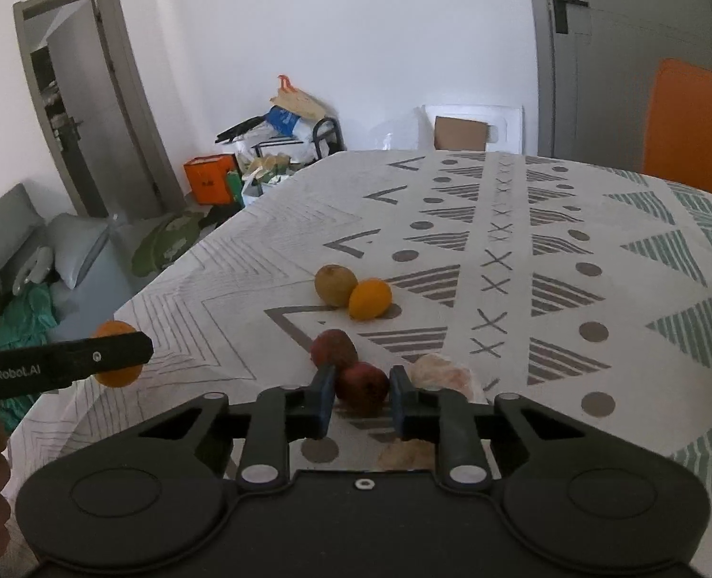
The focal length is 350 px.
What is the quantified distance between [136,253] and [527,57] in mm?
2588

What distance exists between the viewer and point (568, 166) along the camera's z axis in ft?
1.08

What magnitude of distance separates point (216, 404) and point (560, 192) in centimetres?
33.1

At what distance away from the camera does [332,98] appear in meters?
1.67

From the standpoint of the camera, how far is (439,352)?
0.19 metres

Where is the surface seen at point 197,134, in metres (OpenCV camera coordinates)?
(-1.169, -1.130, 2.244)

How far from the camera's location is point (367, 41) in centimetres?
138.3

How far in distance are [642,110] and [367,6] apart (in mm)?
1304

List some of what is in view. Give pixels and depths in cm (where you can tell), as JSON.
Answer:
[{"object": "tan scrap", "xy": [405, 453], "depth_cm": 13.4}, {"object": "orange chair", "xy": [690, 121]}, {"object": "small orange citrus", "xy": [370, 299], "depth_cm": 20.8}, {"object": "brown kiwi", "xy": [334, 285], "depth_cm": 22.0}, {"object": "small dark red fruit", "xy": [362, 387], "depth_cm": 12.8}]

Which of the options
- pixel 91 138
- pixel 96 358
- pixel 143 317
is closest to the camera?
pixel 96 358

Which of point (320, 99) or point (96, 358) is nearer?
point (96, 358)

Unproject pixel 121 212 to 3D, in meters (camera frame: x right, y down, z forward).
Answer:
(-2.050, -0.669, 2.572)

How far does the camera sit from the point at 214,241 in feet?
1.11

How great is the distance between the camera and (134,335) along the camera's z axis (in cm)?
17.3

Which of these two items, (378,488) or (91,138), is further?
(91,138)

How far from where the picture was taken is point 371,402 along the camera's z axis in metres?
0.13

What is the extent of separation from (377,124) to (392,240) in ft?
5.25

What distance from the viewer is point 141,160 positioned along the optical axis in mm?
2252
